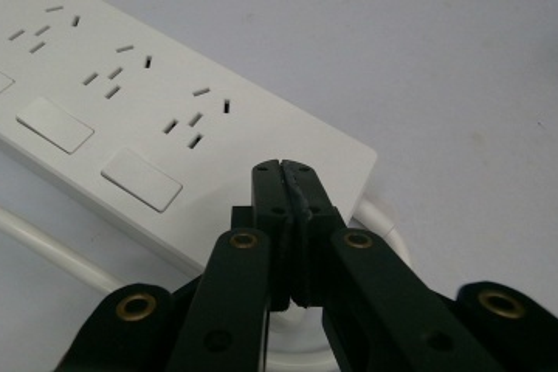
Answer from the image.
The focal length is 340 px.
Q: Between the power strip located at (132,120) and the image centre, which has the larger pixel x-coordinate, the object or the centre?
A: The centre.
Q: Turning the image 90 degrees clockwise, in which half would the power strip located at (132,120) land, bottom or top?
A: Top.
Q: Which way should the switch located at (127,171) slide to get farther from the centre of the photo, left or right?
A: Left.
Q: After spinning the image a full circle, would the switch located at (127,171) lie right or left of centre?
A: Left.
